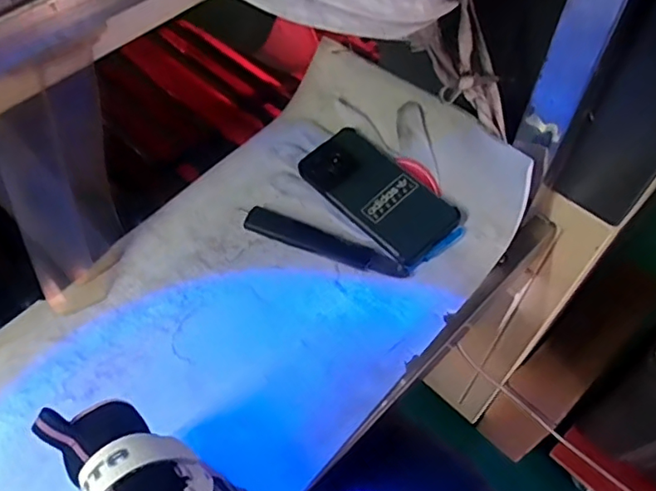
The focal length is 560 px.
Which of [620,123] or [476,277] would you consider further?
[476,277]

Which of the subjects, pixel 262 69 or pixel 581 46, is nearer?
pixel 581 46

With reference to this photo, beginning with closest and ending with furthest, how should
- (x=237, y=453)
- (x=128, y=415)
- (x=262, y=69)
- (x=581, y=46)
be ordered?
(x=128, y=415) < (x=581, y=46) < (x=237, y=453) < (x=262, y=69)

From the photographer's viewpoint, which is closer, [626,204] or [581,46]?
[581,46]

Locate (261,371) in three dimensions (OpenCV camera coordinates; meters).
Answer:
(-0.058, 0.112, 0.493)

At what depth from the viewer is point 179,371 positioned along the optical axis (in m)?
0.495

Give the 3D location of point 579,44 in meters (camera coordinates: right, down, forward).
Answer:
(0.175, -0.140, 0.390)

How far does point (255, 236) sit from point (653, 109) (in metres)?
0.360

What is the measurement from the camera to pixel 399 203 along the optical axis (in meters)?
0.554

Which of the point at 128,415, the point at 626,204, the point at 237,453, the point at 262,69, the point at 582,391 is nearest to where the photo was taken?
the point at 128,415

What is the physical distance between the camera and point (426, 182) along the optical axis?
1.878 ft

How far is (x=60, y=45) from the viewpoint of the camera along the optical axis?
0.400 metres

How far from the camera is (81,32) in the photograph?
40.5cm

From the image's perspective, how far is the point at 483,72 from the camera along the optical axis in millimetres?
439

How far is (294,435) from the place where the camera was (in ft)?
1.499

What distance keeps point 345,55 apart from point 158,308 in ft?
1.125

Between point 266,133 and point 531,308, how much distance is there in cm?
39.2

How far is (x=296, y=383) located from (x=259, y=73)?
48.1cm

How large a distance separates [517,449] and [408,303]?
0.726 m

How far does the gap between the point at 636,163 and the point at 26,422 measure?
0.555m

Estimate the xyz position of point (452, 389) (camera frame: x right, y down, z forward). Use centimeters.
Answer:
(24.3, 28.0, 108.5)

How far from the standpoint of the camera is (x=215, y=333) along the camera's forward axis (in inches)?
20.24

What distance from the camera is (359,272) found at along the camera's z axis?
53.8 cm
